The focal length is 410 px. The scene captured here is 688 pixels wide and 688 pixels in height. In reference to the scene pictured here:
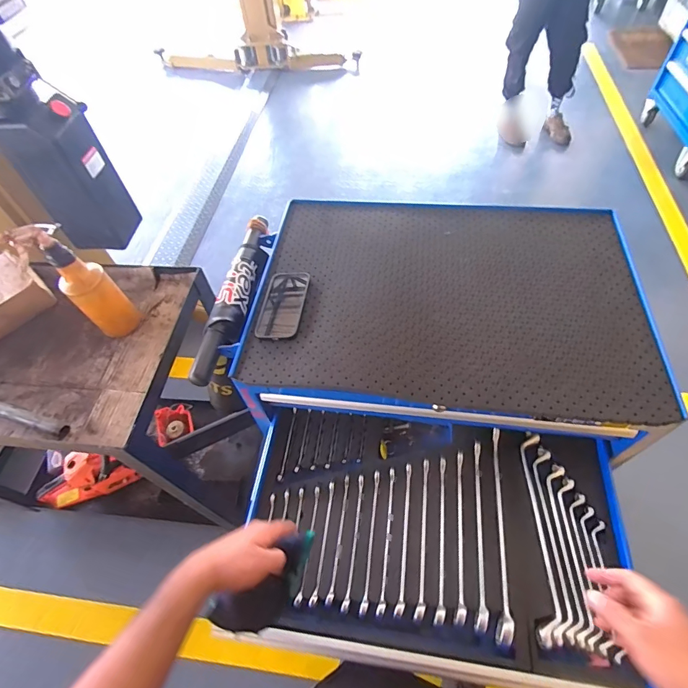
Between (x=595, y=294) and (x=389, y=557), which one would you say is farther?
(x=595, y=294)

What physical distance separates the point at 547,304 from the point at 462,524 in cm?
39.8

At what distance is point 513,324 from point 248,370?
17.68 inches

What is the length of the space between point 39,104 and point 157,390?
0.851 m

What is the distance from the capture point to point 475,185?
8.115 ft

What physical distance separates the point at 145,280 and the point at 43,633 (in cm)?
132.8

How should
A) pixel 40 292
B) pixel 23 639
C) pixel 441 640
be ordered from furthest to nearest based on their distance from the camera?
pixel 23 639 > pixel 40 292 > pixel 441 640

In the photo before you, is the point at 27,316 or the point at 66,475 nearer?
the point at 27,316

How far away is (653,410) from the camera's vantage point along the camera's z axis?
584 millimetres

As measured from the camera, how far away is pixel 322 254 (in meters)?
0.812

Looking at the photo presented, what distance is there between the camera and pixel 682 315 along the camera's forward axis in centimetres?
204.9

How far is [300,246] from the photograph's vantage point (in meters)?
0.832

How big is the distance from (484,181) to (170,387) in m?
2.117

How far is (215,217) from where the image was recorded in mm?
2460

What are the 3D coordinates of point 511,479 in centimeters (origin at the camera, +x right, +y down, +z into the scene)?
(28.3, 22.9, 69.4)

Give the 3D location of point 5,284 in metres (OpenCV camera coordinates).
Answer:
(-0.790, -0.138, 0.959)

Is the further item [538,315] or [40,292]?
[40,292]

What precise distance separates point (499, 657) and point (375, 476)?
0.298 m

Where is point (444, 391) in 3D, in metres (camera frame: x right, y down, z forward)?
(0.154, 0.072, 0.627)

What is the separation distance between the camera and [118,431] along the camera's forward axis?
2.647ft

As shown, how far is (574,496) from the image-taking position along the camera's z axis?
681 millimetres

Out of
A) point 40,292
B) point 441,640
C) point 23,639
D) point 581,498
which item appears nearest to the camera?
point 441,640

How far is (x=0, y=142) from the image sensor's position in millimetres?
1080
